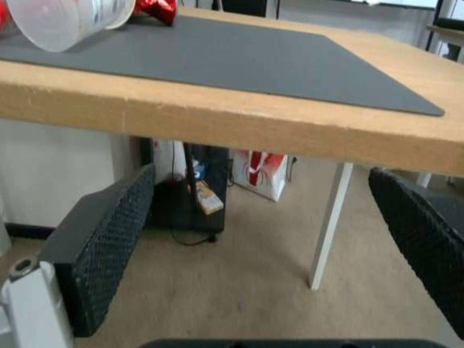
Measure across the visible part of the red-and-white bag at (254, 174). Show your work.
Physical span ≈ 32.9 cm
Edges: (230, 171), (287, 179)
Apparent span = √((287 − 230)² + (179 − 171)²) = 58 px
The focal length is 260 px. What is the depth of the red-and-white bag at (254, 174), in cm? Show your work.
Depth = focal length × physical span / apparent span = 260 × 32.9 / 58 = 147.5 cm
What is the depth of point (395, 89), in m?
0.26
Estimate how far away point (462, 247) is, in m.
0.07
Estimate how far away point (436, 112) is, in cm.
21.9
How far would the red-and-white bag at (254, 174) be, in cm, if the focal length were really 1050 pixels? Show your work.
Depth = focal length × physical span / apparent span = 1050 × 32.9 / 58 = 595.6 cm
